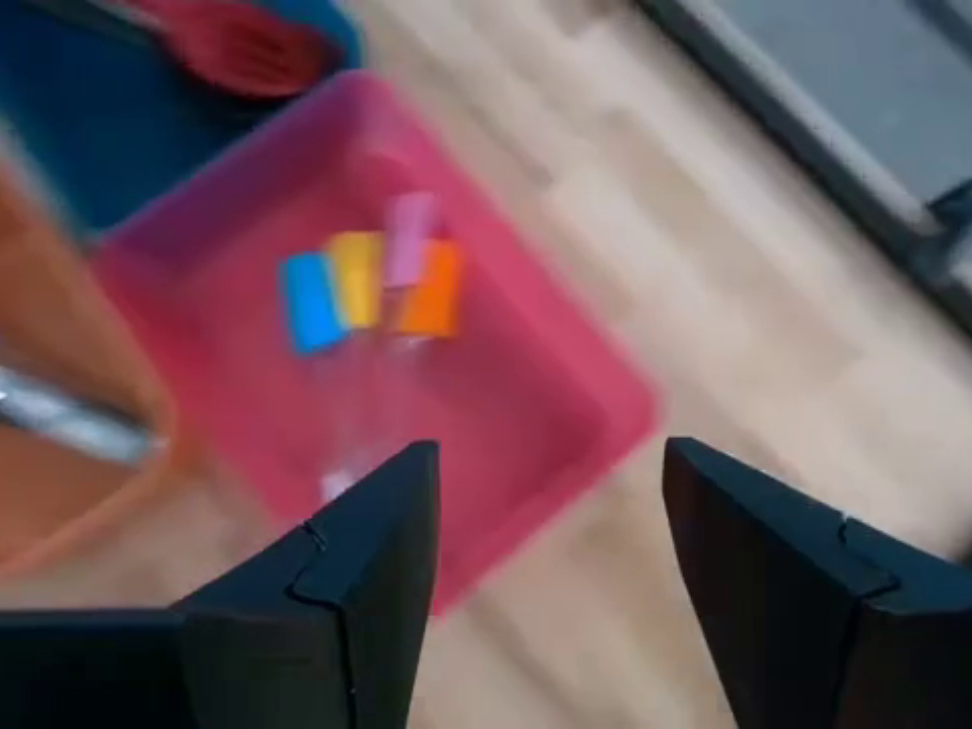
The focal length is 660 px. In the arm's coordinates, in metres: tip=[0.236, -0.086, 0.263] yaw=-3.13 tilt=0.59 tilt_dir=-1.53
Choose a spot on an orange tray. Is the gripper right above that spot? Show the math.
Orange tray: at (5, 499)
Spot straight below the gripper: (529, 499)
Offset right in the picture ≈ -0.293 m
Offset up in the picture ≈ -0.004 m
Picture right, in the arm's axes = (cos(yaw), sin(yaw)) = (cos(-3.13), sin(-3.13)) = (-1.000, -0.012)
Picture up, in the arm's axes = (-sin(yaw), cos(yaw)) = (0.012, -1.000)
Move = offset right × picture right + offset up × picture up = -0.293 × (-1.000, -0.012) + (-0.004) × (0.012, -1.000) = (0.293, 0.008) m
Goal = tip + move = (0.236, -0.086) + (0.293, 0.008) = (0.529, -0.078) m
Length of the move = √(0.293² + 0.008²) = 0.293 m
Lined up (within 0.02 m)? 0.293 ≥ 0.02, so no
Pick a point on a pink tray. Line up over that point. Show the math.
Pink tray: at (527, 395)
Spot straight below the gripper: (529, 499)
Offset right in the picture ≈ 0.000 m
Offset up in the picture ≈ 0.059 m
Picture right, in the arm's axes = (cos(yaw), sin(yaw)) = (cos(-3.13), sin(-3.13)) = (-1.000, -0.012)
Picture up, in the arm's axes = (-sin(yaw), cos(yaw)) = (0.012, -1.000)
Move = offset right × picture right + offset up × picture up = 0.000 × (-1.000, -0.012) + 0.059 × (0.012, -1.000) = (0.001, -0.059) m
Goal = tip + move = (0.236, -0.086) + (0.001, -0.059) = (0.237, -0.145) m
Length of the move = √(0.001² + (-0.059)²) = 0.059 m
Lined up before moving (within 0.02 m)? 0.059 ≥ 0.02, so no
